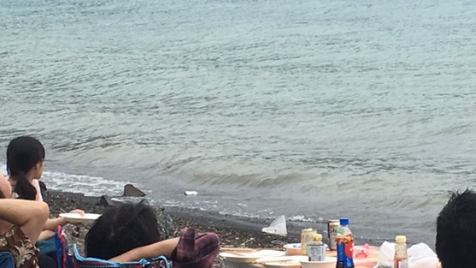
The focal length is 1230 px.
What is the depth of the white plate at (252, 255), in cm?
536.3
